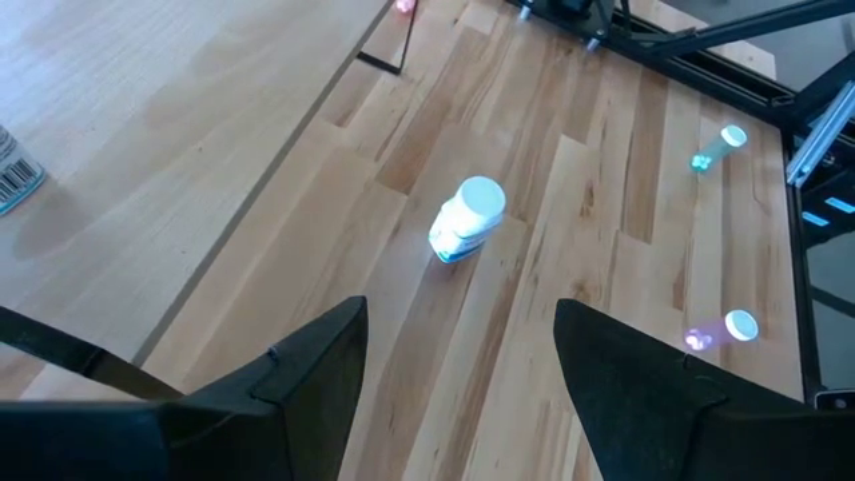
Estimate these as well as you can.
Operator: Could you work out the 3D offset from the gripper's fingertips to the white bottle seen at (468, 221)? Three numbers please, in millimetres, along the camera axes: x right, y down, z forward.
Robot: (20, -38, 237)
